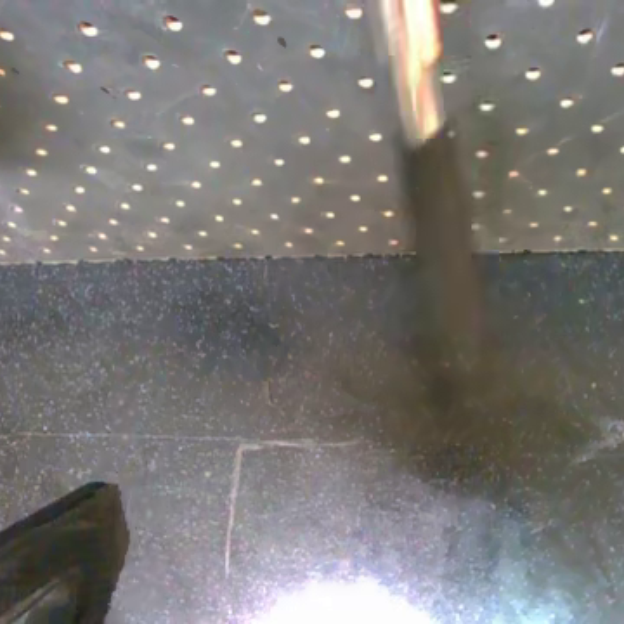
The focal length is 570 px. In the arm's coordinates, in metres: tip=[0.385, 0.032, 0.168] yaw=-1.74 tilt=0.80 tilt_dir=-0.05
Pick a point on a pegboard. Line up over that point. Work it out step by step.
Pegboard: at (117, 129)
Where the gripper would land: (429, 491)
Offset right in the picture ≈ -0.109 m
Offset up in the picture ≈ 0.123 m
Picture right, in the arm's axes = (cos(yaw), sin(yaw)) = (cos(-1.74), sin(-1.74)) = (-0.168, -0.986)
Picture up, in the arm's axes = (-sin(yaw), cos(yaw)) = (0.986, -0.168)
Move = offset right * picture right + offset up * picture up = -0.109 * (-0.168, -0.986) + 0.123 * (0.986, -0.168) = (0.140, 0.087) m
New position = tip + move = (0.385, 0.032) + (0.140, 0.087) = (0.525, 0.119) m
Length of the move = sqrt(0.140^2 + 0.087^2) = 0.165 m
Lined up to begin with (within 0.02 m)? 0.165 >= 0.02, so no
